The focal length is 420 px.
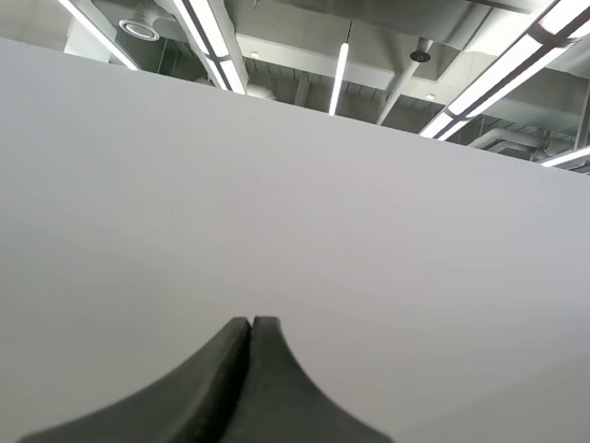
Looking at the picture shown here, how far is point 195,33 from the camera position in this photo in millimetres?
2983

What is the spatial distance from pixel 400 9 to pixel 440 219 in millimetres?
2312

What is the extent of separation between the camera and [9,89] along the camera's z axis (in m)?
0.52

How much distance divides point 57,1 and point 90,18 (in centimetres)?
27.3

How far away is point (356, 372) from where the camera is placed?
1.622ft

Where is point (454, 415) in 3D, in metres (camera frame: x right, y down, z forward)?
(0.190, 0.231, 0.490)

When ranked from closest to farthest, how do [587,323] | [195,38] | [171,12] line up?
[587,323] → [195,38] → [171,12]

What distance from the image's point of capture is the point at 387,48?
3870mm

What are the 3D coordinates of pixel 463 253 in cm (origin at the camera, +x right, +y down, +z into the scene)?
(20.0, 3.8, 48.9)

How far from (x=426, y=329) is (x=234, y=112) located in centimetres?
34.6

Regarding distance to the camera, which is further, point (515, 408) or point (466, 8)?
point (466, 8)

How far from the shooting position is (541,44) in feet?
6.67

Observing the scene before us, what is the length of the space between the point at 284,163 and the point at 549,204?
31.8 cm

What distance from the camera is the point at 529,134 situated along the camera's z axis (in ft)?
14.62

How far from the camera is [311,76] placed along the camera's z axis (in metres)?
5.07

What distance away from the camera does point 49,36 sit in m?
3.45

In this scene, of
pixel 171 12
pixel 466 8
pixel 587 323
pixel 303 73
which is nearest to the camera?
pixel 587 323

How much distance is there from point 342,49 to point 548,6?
140.3 cm

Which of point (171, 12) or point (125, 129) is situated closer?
point (125, 129)

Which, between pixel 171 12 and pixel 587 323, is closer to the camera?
pixel 587 323

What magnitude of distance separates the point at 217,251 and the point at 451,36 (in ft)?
8.45

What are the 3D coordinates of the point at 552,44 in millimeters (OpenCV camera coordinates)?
(1257, -863, 1990)

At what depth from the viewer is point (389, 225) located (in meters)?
0.49
